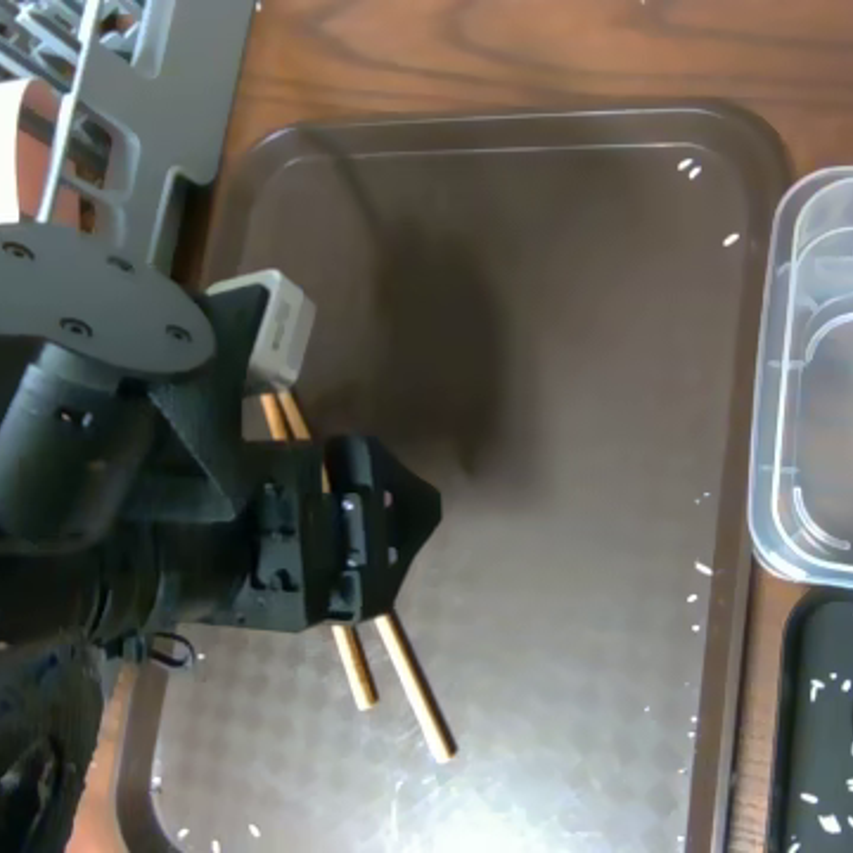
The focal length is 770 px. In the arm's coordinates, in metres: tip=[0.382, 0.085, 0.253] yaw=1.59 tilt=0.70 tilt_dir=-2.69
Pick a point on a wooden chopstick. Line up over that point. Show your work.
Wooden chopstick: at (418, 695)
Where the gripper would land: (665, 614)
Gap right in the image: about -0.115 m
Gap up in the image: about -0.039 m
Image right, in the arm's axes = (cos(yaw), sin(yaw)) = (cos(1.59), sin(1.59)) = (-0.019, 1.000)
Image up, in the arm's axes = (-sin(yaw), cos(yaw)) = (-1.000, -0.019)
Move = gap right * image right + gap up * image up = -0.115 * (-0.019, 1.000) + (-0.039) * (-1.000, -0.019) = (0.041, -0.114) m
Goal = tip + move = (0.382, 0.085) + (0.041, -0.114) = (0.423, -0.029) m
Distance to move = sqrt(0.041^2 + (-0.114)^2) = 0.121 m
Lined up to begin with (within 0.02 m)? 0.121 >= 0.02, so no
